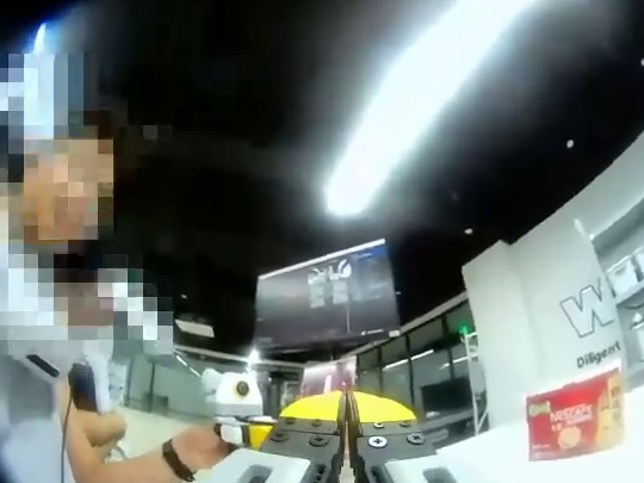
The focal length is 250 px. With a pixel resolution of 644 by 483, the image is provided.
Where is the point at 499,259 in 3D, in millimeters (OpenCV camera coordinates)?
(1995, 145, 2348)

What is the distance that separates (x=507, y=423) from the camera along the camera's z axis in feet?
4.786

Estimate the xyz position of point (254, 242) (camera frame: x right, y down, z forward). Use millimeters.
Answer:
(-756, 3, 2768)

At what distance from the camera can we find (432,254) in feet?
9.062

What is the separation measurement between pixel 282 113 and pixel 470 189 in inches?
70.78

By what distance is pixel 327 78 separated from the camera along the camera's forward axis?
1.546 m

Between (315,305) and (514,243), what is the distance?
9.070 feet

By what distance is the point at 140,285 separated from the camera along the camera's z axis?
352.4 cm

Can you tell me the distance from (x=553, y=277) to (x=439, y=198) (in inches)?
60.20

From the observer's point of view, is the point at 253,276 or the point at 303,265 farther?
the point at 253,276

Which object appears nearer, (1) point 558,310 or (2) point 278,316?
(2) point 278,316

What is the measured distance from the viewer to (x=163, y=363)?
4125 millimetres

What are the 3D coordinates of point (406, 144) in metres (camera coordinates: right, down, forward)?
(0.587, -0.719, 1.668)

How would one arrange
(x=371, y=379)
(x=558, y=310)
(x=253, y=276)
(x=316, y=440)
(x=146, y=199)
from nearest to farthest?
(x=316, y=440), (x=558, y=310), (x=146, y=199), (x=253, y=276), (x=371, y=379)

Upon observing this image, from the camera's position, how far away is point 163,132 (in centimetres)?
180.5

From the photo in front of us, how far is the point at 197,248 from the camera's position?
2868 millimetres

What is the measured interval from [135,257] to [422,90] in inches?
155.08

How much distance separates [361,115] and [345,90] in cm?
24.0

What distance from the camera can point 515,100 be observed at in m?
1.357

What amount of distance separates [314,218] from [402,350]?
3193 millimetres

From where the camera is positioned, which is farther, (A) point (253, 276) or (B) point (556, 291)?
(A) point (253, 276)

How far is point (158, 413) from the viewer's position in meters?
3.414

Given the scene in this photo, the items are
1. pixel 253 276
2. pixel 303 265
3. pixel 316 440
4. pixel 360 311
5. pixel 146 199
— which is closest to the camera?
pixel 316 440
